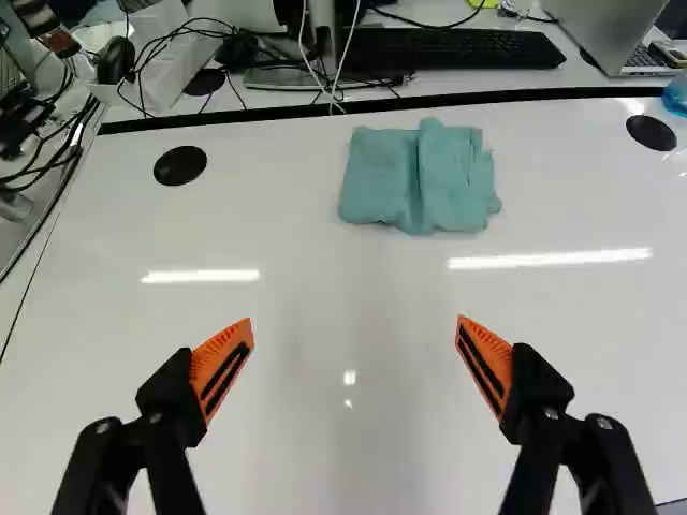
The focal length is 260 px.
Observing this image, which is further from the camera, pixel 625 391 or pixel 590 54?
pixel 590 54

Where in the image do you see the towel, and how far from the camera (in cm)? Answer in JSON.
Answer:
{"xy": [419, 177], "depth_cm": 38.0}

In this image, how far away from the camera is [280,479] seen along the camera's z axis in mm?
245

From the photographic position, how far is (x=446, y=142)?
0.40m

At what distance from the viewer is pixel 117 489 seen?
93mm

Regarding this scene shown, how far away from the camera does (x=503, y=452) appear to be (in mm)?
251

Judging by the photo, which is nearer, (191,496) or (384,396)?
(191,496)

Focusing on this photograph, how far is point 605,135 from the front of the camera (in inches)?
17.05

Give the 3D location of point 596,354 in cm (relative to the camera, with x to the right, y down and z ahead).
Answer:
(28.2, 10.2, 29.0)

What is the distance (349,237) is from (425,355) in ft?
0.60

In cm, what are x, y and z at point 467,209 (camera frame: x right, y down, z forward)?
(16.3, -8.1, 36.3)

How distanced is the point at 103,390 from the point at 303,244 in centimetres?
28.1

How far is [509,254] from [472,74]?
1.303 feet

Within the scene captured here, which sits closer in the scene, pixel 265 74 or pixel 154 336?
pixel 154 336

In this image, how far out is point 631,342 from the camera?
0.29 meters

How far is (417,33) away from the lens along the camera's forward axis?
1.681 ft

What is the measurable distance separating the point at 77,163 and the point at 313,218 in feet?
1.66

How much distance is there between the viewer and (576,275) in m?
0.33
